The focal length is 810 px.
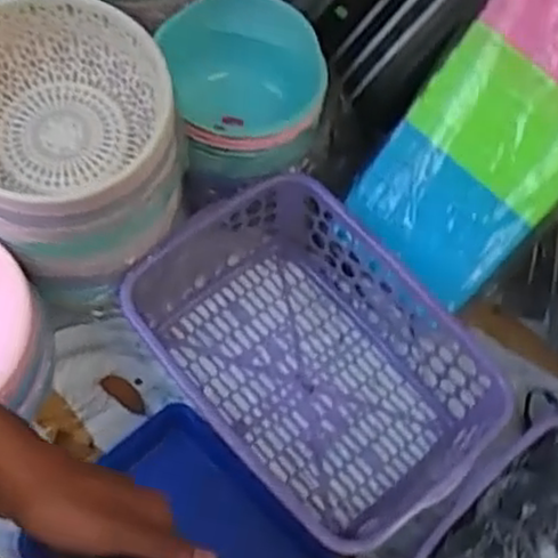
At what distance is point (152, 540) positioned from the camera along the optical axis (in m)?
0.444

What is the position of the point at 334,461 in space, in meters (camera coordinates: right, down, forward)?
(0.073, 0.242, 1.054)

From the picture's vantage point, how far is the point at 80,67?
3.139 ft

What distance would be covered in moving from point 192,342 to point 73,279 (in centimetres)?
20.5

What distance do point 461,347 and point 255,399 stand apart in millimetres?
280

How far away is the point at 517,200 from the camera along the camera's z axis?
1.001 meters

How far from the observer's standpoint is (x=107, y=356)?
1.064 m

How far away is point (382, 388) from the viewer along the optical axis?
1106 mm

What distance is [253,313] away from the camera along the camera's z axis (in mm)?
1131

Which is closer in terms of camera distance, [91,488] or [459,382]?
[91,488]

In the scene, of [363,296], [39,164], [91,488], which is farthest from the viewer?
[363,296]

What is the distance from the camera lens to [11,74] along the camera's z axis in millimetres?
956

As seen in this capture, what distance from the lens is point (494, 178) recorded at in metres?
1.029

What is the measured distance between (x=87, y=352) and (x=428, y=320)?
1.464ft

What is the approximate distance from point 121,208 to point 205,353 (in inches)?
11.52

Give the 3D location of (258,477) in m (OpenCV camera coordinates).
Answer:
(-0.026, 0.248, 0.994)

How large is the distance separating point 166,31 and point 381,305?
0.472m

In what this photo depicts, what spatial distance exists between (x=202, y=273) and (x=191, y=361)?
0.128m

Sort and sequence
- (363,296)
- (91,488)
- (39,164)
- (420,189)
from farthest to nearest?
(363,296) → (420,189) → (39,164) → (91,488)

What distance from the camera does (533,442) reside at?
948 millimetres

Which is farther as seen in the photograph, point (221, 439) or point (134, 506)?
point (221, 439)

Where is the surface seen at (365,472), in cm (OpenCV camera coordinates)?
(11.4, 25.8, 105.3)
